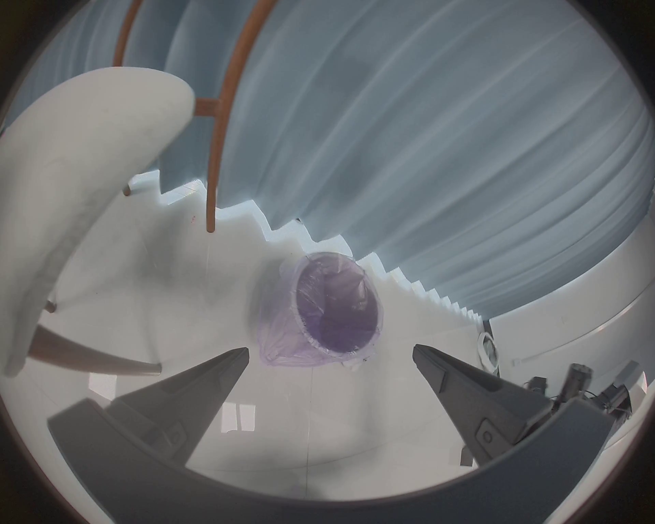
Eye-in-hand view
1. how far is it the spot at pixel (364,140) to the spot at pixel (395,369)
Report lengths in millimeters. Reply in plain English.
From the spot at pixel (364,140) to the spot at pixel (395,369) it is 833mm.
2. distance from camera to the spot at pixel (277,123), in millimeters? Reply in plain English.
The depth of the spot at pixel (277,123) is 373mm.
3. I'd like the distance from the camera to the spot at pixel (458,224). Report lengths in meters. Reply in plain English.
From where the picture was taken, the spot at pixel (458,224) is about 0.568m away.
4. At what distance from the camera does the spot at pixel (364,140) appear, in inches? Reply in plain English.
Seen from the camera, the spot at pixel (364,140) lies at a depth of 15.8in.
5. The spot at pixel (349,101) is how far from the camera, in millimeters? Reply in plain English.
The estimated depth of the spot at pixel (349,101) from the camera is 271mm.
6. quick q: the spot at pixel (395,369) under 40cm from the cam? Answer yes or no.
no
